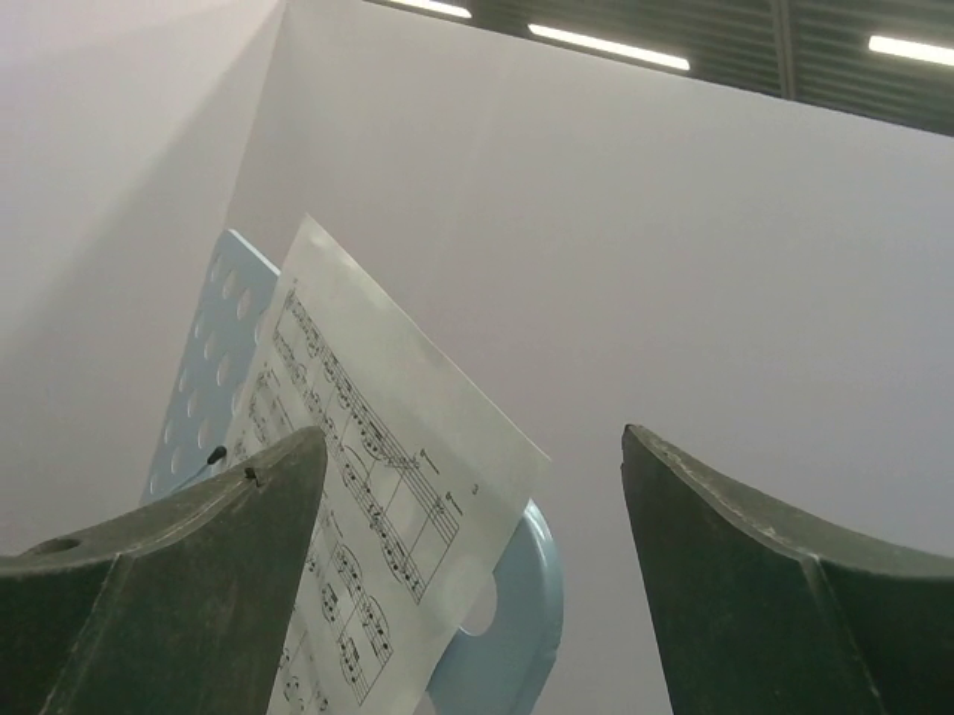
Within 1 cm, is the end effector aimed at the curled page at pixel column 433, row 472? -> no
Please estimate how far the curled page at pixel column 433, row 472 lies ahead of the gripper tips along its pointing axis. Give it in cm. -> approximately 0.6 cm
